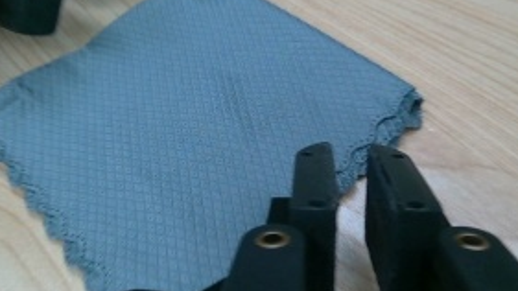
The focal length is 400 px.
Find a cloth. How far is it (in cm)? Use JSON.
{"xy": [146, 133], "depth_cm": 14.7}
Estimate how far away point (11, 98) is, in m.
0.156
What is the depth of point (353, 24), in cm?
17.4
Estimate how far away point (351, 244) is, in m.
0.121
